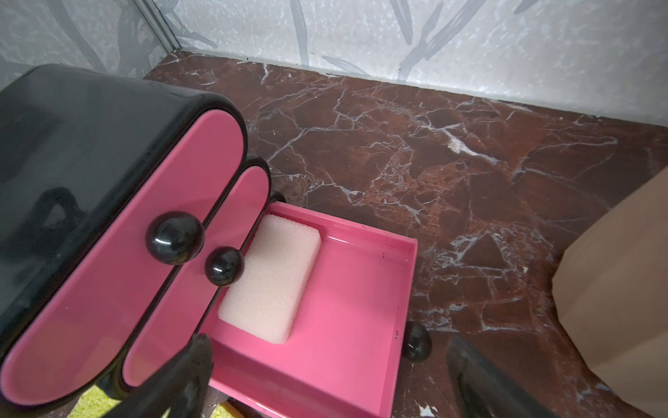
the spot at pixel (122, 135) camera depth:
14.2 cm.
the spot at pixel (118, 252) camera depth:
12.7 cm.
the spot at pixel (77, 403) camera depth:
23.2 cm.
the spot at pixel (460, 323) camera depth:
23.3 cm.
